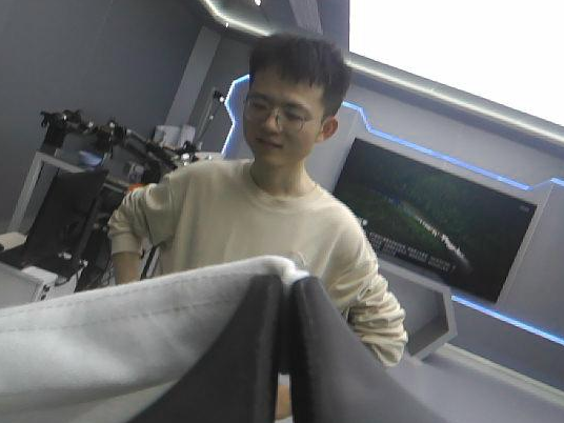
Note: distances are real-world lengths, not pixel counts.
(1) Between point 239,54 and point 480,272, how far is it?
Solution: 354.3 centimetres
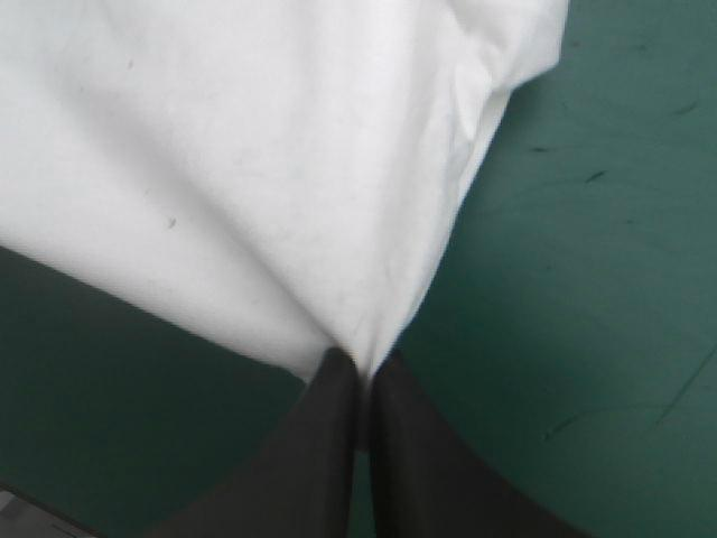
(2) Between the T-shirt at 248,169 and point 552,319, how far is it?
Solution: 10.8 centimetres
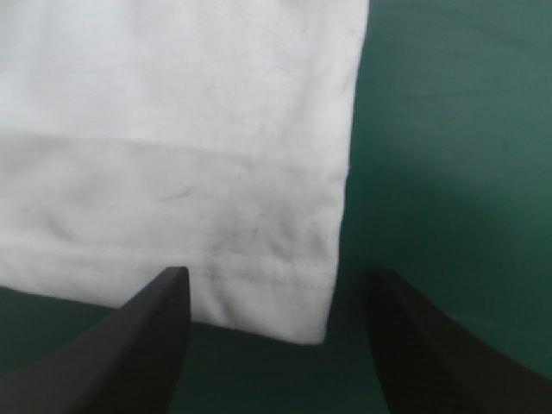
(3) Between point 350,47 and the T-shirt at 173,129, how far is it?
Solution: 5.3 centimetres
